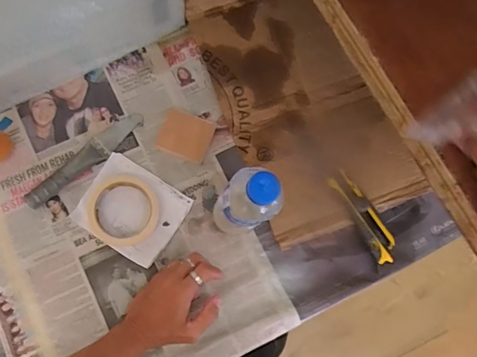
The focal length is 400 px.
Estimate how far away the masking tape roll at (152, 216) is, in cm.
56.7
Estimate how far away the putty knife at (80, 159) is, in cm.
58.3
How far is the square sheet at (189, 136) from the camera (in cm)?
59.6
